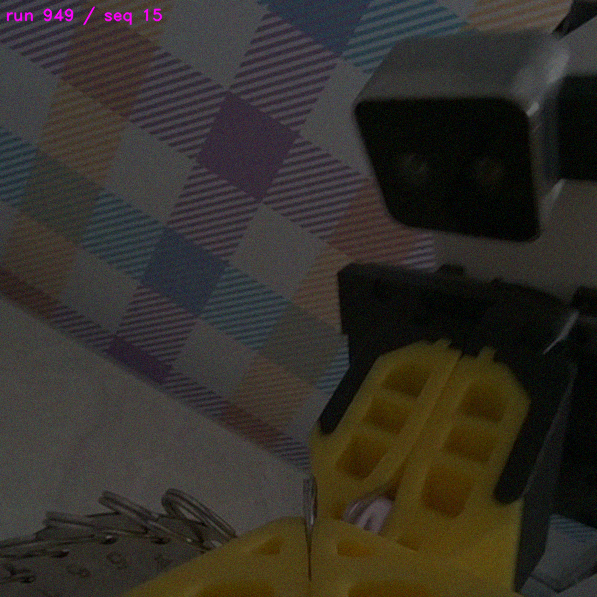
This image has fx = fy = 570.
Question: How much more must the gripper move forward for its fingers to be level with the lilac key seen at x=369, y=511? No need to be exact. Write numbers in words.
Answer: Two centimetres

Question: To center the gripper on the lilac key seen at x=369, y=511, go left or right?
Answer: Right

